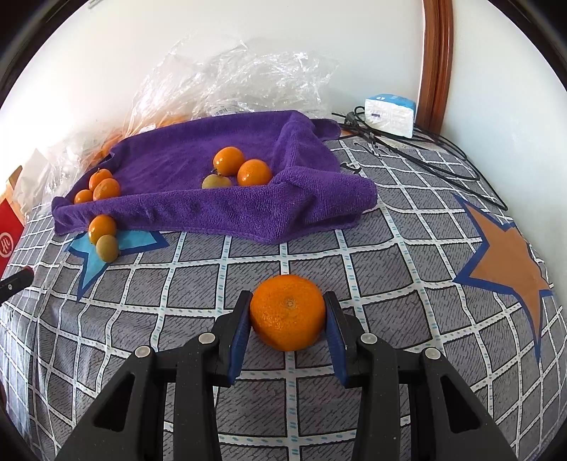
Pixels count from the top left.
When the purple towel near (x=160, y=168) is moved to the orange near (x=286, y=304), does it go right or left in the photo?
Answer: Right.
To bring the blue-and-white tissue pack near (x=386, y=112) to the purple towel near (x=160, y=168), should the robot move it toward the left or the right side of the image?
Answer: Left.
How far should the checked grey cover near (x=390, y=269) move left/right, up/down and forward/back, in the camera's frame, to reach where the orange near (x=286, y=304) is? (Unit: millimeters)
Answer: Left: 69 mm, down: 10 mm, back: 36 mm.
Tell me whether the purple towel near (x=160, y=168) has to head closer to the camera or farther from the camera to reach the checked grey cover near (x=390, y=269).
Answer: Closer.
